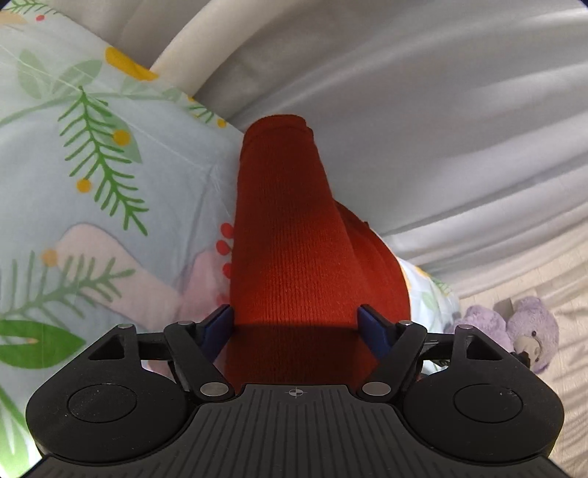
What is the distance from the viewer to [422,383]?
0.060 m

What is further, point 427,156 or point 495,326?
point 495,326

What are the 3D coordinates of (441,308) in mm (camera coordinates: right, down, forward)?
(317, 139, 524)

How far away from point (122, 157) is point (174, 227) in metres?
0.060

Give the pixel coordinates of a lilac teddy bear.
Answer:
(529,331)

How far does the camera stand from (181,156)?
0.189m

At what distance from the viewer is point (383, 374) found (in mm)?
67

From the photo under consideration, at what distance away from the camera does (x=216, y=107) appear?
0.282 metres

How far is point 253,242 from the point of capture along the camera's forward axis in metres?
0.156

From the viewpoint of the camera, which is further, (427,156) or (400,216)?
(400,216)

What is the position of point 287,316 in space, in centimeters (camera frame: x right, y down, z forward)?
(-0.3, 3.4, 12.7)

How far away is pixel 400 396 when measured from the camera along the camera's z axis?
2.39 inches

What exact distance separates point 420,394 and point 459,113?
0.342 m

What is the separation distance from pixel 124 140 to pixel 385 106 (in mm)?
270

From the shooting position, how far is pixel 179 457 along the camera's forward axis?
0.037 meters

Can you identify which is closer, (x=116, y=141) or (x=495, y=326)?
(x=116, y=141)

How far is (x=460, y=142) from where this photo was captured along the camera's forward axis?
31.5 cm

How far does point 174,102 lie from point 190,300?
16.9 cm

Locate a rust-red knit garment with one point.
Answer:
(290, 235)

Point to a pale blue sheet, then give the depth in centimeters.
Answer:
(73, 206), 11.6 centimeters
